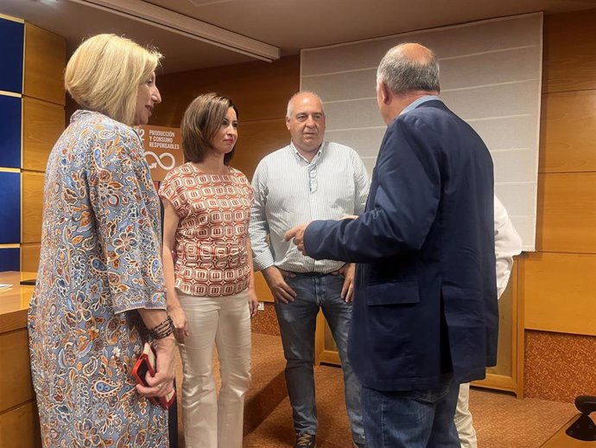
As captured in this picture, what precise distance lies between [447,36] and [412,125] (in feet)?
7.54

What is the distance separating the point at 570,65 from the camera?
2.95 metres

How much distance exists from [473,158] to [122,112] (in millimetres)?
792

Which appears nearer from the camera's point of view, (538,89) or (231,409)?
(231,409)

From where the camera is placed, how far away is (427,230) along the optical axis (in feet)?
3.75

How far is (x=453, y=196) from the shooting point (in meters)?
1.17

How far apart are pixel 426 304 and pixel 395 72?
0.56m

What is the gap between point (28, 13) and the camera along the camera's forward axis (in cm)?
311

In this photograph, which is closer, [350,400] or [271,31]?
[350,400]

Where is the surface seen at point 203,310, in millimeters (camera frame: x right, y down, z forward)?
(-321, 292, 1820)

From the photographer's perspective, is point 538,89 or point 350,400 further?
point 538,89

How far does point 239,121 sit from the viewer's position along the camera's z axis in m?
3.96

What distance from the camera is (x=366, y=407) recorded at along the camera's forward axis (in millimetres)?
1255

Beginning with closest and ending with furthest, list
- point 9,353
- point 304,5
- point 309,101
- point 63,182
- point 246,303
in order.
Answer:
point 63,182, point 9,353, point 246,303, point 309,101, point 304,5

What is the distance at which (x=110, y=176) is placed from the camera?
106cm

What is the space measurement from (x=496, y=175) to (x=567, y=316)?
0.88 meters

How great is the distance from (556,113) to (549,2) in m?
0.59

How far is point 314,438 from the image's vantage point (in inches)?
89.7

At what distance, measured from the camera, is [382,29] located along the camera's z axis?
3268 mm

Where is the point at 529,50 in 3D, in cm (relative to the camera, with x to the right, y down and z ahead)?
(128, -96, 297)

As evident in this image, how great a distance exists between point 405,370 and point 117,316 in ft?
2.06

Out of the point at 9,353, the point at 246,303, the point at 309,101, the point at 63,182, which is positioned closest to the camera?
the point at 63,182

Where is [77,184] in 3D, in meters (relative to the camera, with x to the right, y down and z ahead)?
(-0.44, -0.08, 1.07)
